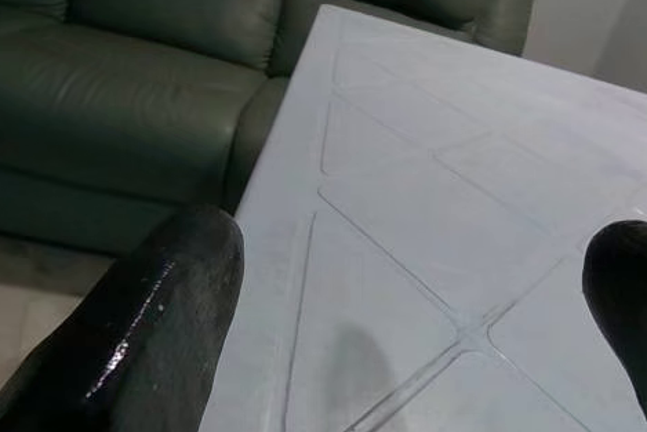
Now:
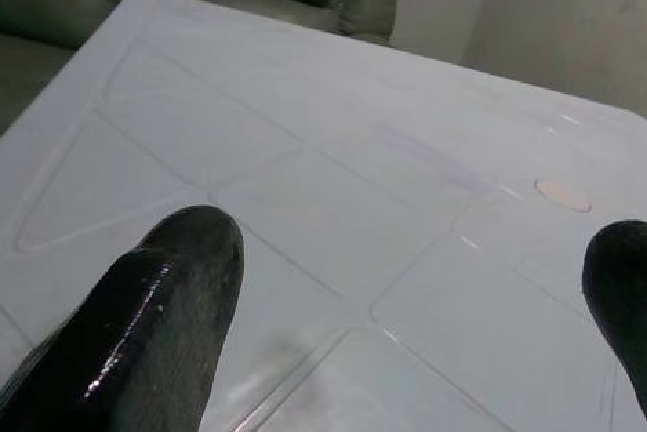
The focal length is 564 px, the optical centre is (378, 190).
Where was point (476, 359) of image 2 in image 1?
out of view
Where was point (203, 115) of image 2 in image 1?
[407, 102]
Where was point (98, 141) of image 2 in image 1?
[342, 112]
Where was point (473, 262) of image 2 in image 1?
out of view
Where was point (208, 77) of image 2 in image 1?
[401, 75]
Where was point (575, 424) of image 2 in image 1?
out of view
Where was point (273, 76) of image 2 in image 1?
[449, 78]
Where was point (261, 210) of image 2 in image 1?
[475, 171]
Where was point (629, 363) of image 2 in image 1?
on the gripper
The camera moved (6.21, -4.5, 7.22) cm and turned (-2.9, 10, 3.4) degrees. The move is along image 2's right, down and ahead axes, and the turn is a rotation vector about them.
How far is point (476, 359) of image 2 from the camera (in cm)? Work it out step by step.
Same point in image 1: out of view, so can't triangulate
Depth by eye ≈ 25.8 cm
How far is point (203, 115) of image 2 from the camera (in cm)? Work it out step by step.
Same point in image 1: (407, 102)
Lens distortion: small
With the camera's turn undone = (407, 102) rotated by (2.9, -10, -3.4) degrees = (302, 73)
Disparity in x = 302 - 203 = 99 px
Pixels from centre = 302 - 378 = -76 px
Depth = (focal length × move right - pixels from centre × move ahead) / disparity = (564 × 6.21 - (-76) × 7.22) / 99 = (3502.44 - (-548.72)) / 99 = 4051.16 / 99 = 40.9 cm
